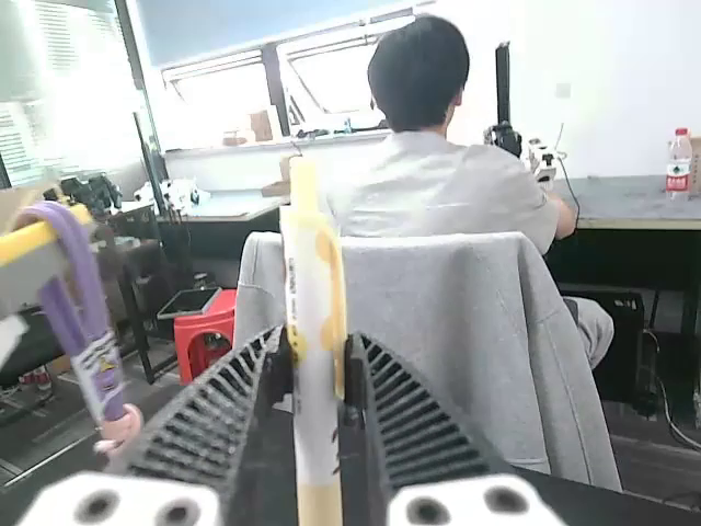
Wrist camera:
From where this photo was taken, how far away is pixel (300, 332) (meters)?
Looks like 0.13 m.
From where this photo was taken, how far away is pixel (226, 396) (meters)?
Looks like 0.11 m.
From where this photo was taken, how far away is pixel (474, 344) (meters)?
Looks like 0.72 m.
